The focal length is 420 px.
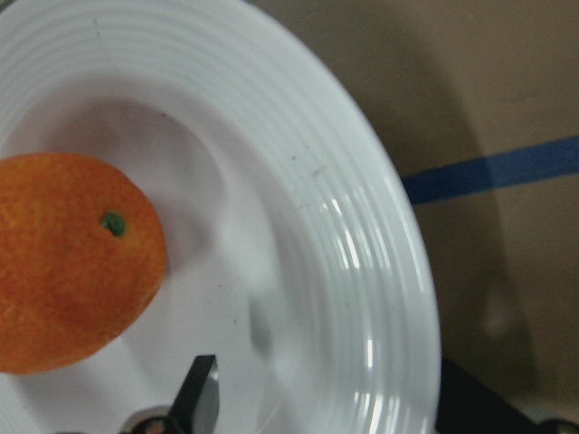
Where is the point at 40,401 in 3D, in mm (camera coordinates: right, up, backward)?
(-114, -84, -190)

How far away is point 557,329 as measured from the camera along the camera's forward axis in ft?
0.39

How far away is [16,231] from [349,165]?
0.09 m

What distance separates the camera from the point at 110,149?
0.16 meters

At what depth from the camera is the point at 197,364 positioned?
14.1 cm

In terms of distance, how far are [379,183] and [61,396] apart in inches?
6.96

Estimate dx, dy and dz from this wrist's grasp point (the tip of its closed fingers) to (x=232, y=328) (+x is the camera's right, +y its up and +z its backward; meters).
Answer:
(-0.034, 0.015, 0.000)

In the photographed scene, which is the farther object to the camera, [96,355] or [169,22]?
[96,355]

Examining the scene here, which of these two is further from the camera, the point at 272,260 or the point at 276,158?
the point at 272,260

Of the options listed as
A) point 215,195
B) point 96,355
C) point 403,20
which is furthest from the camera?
point 96,355

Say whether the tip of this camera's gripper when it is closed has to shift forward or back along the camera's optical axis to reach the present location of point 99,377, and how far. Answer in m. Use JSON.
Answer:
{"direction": "forward", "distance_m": 0.029}

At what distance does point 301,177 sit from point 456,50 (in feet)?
0.19

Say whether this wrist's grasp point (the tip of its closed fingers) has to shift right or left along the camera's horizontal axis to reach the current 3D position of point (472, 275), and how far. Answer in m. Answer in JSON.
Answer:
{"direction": "right", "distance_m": 0.043}

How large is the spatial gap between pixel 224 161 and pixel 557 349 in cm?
11.6

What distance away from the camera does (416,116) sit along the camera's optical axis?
127mm

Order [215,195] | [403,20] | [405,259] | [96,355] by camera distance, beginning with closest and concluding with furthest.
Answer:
[405,259] < [403,20] < [215,195] < [96,355]

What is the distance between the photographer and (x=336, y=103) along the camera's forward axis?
0.10 meters

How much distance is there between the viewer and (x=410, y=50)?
4.91 inches

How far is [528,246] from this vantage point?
0.12 m

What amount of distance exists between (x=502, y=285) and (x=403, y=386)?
0.140 ft

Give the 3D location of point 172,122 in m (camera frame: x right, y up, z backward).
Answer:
(-0.040, 0.032, -0.143)

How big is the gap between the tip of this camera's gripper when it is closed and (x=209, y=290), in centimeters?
5.2

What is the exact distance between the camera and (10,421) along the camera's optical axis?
192 millimetres

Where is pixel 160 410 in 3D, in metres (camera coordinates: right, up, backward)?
(-0.055, -0.082, -0.178)

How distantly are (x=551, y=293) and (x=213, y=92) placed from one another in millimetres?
113

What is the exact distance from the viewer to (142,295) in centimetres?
14.1

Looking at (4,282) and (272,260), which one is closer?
(4,282)
